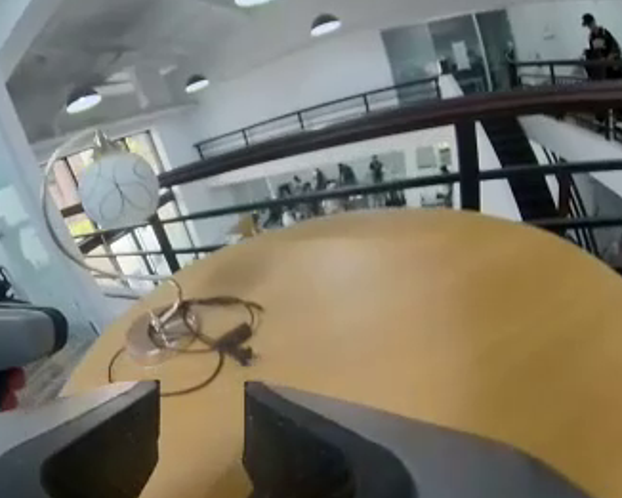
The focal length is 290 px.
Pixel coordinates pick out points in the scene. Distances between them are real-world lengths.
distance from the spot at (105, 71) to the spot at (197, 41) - 1.85 m
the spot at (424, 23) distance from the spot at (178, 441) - 6.79 m
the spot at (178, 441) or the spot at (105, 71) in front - the spot at (178, 441)
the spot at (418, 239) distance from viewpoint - 0.67 m
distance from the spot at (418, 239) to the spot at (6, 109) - 2.10 m
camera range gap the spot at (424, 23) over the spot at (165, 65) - 0.68 m
